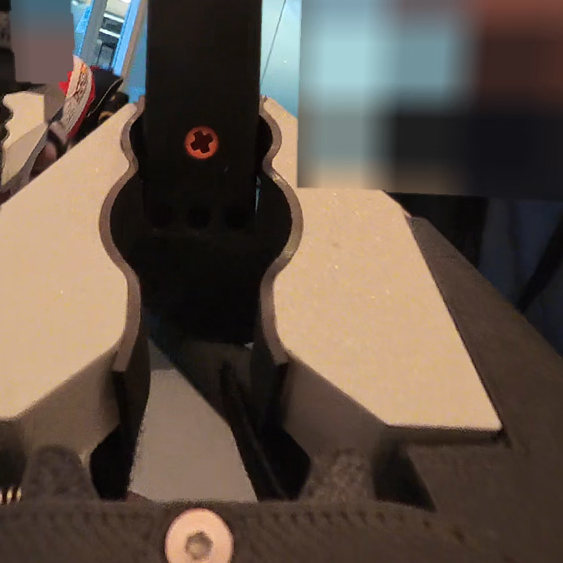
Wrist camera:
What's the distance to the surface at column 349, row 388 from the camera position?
About 7.3 cm.

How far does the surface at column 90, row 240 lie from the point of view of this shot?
About 8.6 cm.

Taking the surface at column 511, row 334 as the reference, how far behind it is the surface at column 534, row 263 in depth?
About 34.3 cm.

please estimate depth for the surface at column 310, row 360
About 7.5 cm.

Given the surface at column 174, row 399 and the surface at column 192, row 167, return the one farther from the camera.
The surface at column 174, row 399.

